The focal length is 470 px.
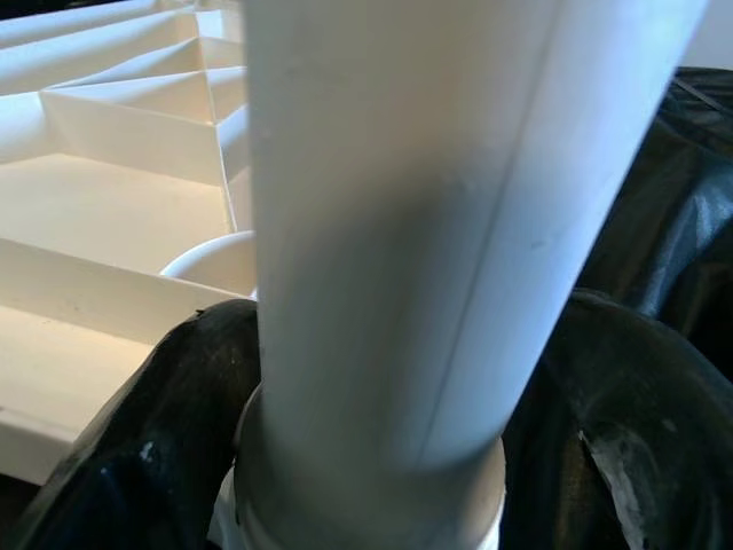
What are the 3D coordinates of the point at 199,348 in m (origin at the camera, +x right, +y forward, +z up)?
(-0.024, 0.068, -0.012)

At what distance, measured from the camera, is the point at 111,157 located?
240mm

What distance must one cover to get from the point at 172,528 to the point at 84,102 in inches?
9.64

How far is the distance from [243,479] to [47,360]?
0.101 m

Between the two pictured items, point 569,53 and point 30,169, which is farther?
point 30,169

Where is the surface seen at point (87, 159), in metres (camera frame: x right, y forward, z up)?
(-0.146, 0.242, 0.057)

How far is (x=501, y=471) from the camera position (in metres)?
0.070

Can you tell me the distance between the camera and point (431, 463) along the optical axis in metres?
0.058

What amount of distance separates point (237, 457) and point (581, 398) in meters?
0.052

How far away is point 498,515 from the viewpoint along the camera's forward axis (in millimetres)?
69

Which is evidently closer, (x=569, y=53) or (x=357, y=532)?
(x=569, y=53)

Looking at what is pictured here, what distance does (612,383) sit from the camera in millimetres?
65

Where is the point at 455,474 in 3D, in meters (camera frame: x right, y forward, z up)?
(0.012, 0.061, -0.027)

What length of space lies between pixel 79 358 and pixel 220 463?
0.321 ft

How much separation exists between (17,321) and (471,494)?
6.08 inches

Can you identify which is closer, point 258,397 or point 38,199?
point 258,397

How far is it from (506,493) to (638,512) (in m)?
0.018

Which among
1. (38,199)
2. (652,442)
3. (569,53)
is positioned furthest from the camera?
(38,199)

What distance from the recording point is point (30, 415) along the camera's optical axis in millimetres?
118

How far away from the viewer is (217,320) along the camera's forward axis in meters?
0.074

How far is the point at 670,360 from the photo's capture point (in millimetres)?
61

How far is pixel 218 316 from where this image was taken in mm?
75

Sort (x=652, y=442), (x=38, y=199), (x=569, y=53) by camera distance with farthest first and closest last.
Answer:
(x=38, y=199) > (x=652, y=442) > (x=569, y=53)
